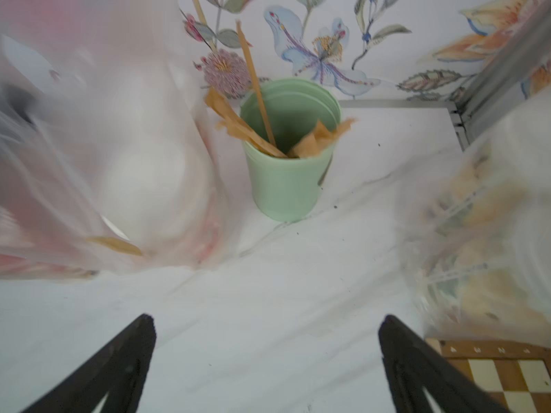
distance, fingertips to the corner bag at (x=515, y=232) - 23.5 cm.
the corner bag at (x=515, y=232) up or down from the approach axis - Down.
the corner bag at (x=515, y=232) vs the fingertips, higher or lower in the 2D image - Higher.
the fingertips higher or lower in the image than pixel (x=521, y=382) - Higher.
